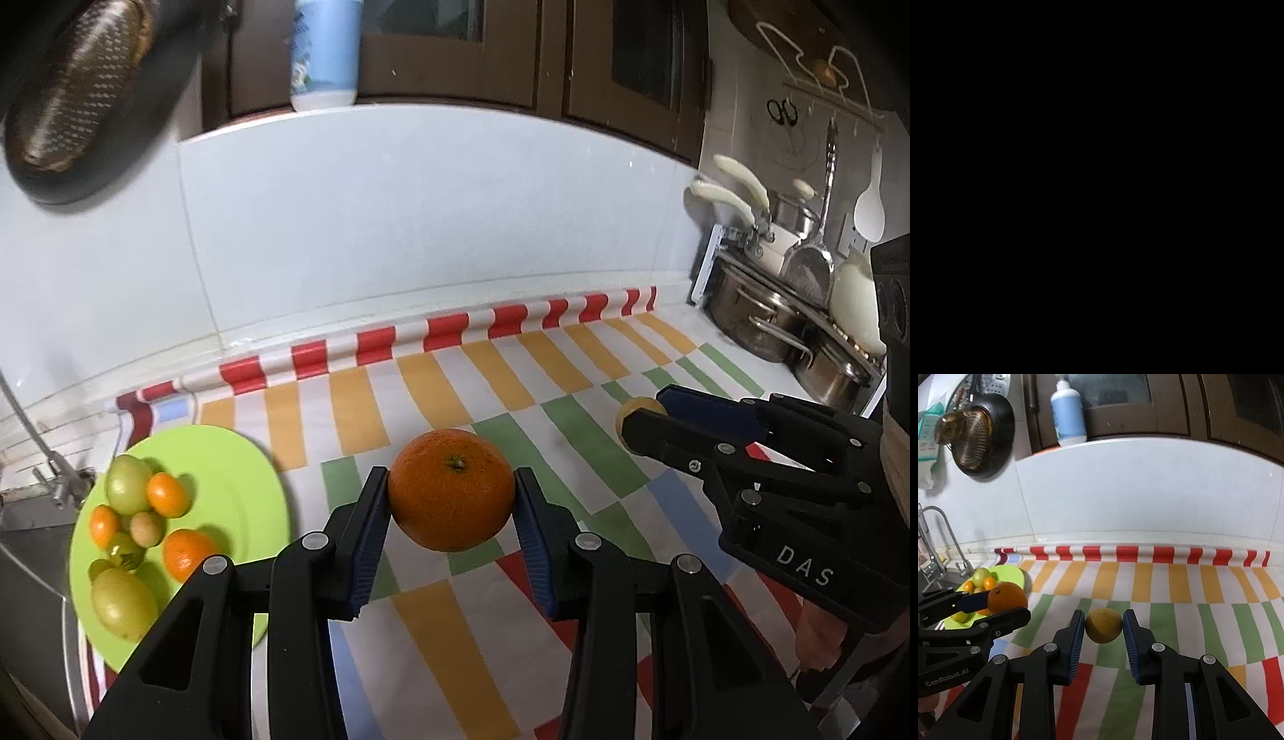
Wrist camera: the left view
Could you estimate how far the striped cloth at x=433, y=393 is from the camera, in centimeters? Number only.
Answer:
31.9
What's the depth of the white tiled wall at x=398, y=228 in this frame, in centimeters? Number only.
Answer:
29.6
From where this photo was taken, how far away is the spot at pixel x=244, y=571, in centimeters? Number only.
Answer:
6.8
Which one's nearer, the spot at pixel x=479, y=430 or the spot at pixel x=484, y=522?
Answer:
spot at pixel x=484, y=522
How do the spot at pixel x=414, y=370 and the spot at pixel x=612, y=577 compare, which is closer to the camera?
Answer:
spot at pixel x=612, y=577
